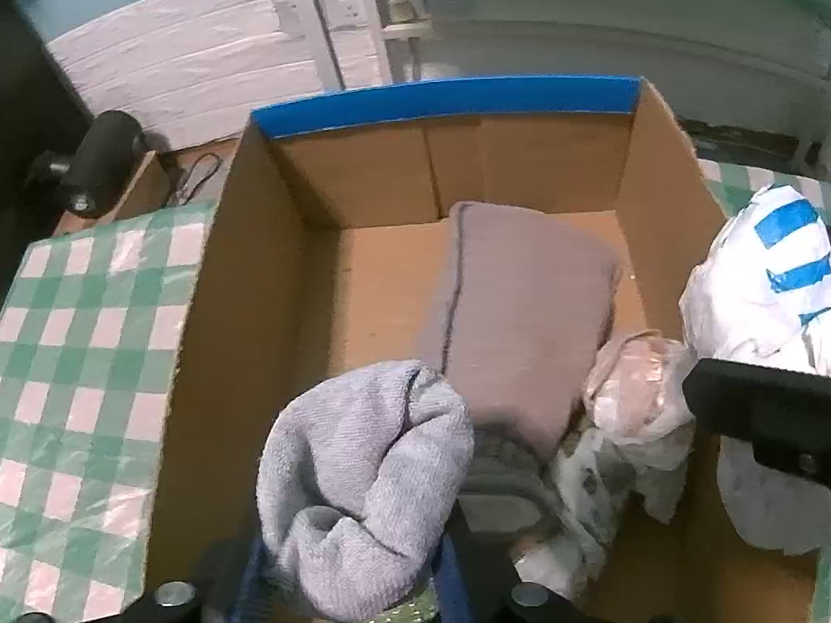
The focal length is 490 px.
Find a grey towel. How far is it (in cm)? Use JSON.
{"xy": [367, 457], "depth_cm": 11.0}
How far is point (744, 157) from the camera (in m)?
0.714
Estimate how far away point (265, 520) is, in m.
0.102
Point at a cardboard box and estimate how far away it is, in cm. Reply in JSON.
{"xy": [327, 239], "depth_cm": 33.7}
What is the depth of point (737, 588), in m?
0.140
